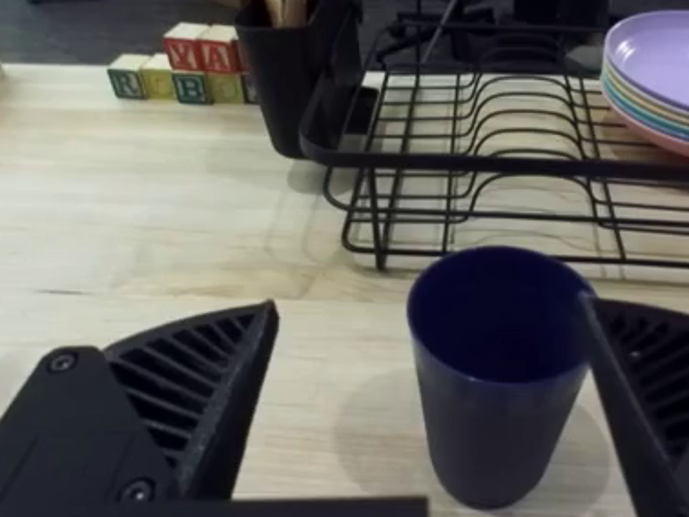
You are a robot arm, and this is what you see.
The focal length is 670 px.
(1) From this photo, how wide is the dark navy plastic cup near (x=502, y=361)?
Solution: 5.9 cm
